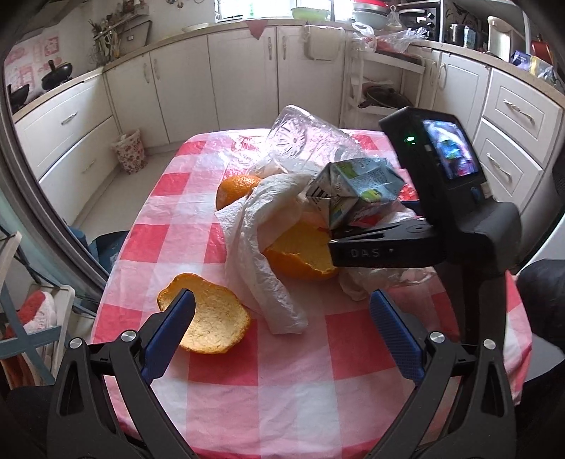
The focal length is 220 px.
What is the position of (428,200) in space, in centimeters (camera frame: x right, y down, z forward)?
(8.8, -1.8, 10.7)

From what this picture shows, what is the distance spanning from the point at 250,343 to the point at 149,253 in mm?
148

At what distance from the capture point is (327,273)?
16.4 centimetres

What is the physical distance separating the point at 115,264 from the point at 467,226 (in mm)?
314

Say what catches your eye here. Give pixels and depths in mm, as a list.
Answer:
- red-and-white checked tablecloth (283, 360): 141 mm
- larger orange peel cup (300, 254): 174 mm
- small patterned basket (130, 150): 1045 mm

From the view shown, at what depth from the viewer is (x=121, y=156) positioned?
3.400 feet

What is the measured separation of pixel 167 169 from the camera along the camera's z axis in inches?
12.73

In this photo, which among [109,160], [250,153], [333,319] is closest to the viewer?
[333,319]

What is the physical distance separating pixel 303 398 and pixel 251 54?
4.249 ft

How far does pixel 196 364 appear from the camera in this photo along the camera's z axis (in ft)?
0.44

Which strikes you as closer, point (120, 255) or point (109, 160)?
point (120, 255)

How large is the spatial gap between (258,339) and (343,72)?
1.27 meters

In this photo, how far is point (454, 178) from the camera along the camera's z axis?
0.312ft

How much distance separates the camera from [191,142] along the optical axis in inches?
15.23

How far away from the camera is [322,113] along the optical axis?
1130 mm

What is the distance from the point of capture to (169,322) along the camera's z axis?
0.08 metres

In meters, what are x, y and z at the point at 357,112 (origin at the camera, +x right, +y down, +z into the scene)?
(0.382, -0.586, 0.933)

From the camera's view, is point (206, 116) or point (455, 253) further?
point (206, 116)
